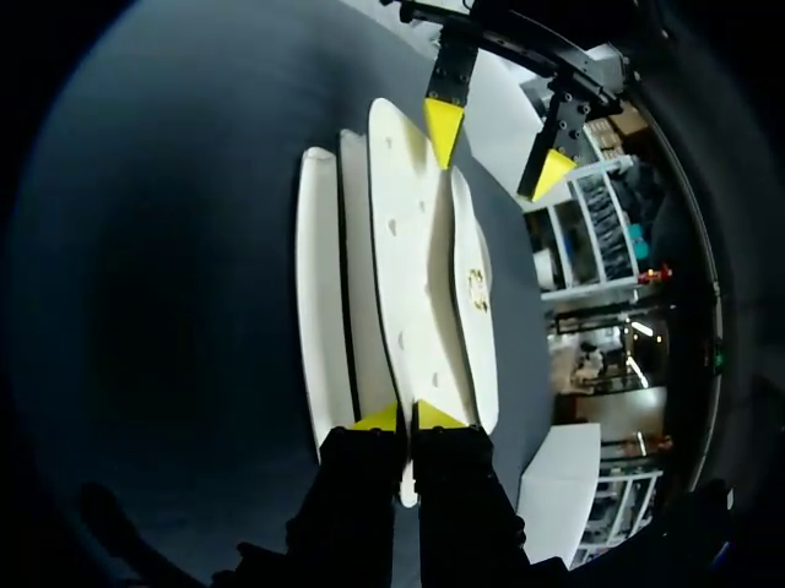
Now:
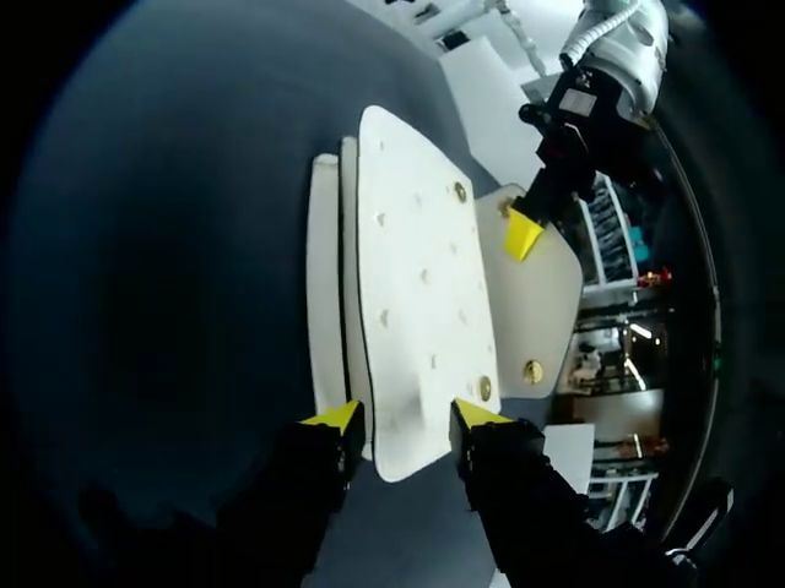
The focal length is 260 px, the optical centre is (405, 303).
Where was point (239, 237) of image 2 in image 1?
[228, 235]
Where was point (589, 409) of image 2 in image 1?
[592, 409]
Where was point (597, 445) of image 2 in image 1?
[603, 444]
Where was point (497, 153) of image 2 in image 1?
[496, 151]
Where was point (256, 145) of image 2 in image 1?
[248, 141]
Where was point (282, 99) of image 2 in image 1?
[275, 95]
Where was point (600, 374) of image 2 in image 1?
[602, 373]
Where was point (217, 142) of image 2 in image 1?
[207, 139]
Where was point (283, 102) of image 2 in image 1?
[276, 98]
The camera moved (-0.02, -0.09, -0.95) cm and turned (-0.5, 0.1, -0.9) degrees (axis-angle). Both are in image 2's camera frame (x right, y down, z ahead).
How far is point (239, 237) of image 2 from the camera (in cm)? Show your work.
Match in image 1: (228, 235)
Lens distortion: too large to triangulate
Depth by eye ≈ 11.2 cm
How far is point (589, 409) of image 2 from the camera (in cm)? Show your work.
Match in image 1: (592, 409)
Lens distortion: too large to triangulate
Depth by eye ≈ 281.3 cm
